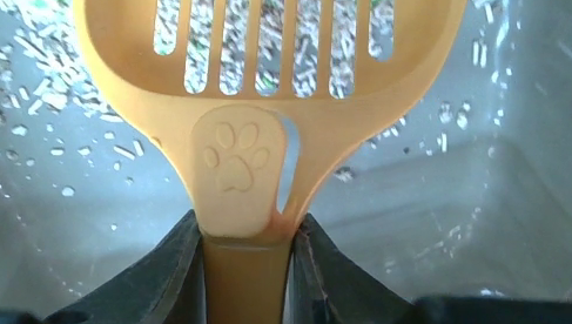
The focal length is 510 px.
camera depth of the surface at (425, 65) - 12.8 cm
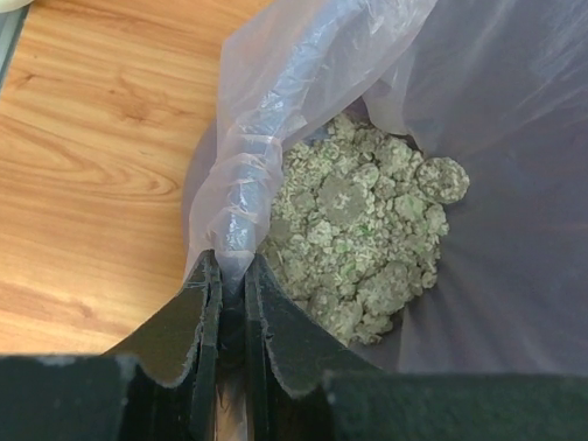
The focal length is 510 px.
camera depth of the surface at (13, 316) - 36.7 cm
